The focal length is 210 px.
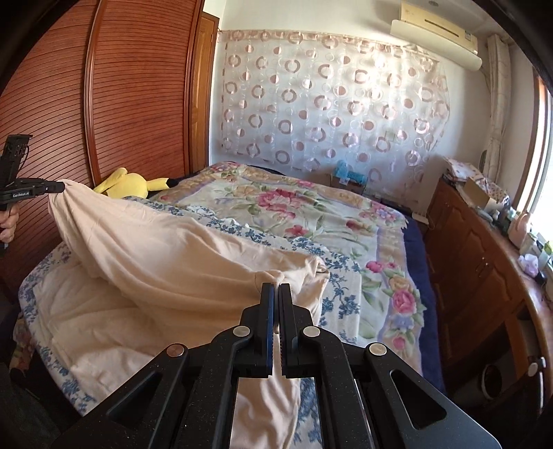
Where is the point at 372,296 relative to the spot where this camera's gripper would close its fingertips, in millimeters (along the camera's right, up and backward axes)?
(344, -182, -555)

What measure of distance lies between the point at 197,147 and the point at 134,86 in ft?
4.512

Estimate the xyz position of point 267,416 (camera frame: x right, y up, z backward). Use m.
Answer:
(-0.008, -0.197, -0.170)

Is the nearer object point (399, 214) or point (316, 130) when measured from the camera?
point (399, 214)

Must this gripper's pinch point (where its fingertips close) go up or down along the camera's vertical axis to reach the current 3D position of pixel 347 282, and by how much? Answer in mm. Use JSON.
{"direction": "down", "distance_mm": 48}

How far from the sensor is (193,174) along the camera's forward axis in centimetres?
131.4

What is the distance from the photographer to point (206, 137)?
2.125m

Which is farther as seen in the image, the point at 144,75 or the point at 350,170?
the point at 350,170

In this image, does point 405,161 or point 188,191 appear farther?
point 405,161

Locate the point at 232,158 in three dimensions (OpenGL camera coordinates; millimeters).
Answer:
(-475, 866, -2244)

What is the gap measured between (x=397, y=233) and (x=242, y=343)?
1204 millimetres

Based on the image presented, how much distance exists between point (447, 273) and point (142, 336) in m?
1.678

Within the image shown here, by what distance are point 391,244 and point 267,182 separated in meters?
0.840

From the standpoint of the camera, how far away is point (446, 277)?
1125mm

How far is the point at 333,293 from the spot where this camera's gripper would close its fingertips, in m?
0.243

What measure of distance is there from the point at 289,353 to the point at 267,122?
217.4 cm

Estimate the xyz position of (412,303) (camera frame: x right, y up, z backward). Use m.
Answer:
(0.518, -0.256, -0.657)

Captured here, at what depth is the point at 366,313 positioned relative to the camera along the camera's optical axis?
627 mm

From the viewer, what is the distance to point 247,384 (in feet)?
0.662

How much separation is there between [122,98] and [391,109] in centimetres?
195.9

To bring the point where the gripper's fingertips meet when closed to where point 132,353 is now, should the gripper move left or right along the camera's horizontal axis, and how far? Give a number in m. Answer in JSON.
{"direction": "left", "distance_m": 0.184}

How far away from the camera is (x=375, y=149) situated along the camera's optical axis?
5.494 feet

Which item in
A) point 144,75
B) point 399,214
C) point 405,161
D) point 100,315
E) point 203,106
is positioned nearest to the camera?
point 100,315

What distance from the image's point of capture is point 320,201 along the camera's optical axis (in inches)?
47.71

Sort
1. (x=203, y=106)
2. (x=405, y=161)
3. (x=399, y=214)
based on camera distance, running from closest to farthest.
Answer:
(x=399, y=214), (x=405, y=161), (x=203, y=106)

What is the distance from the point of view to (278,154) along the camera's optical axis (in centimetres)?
204.1

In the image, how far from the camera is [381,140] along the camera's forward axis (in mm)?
1610
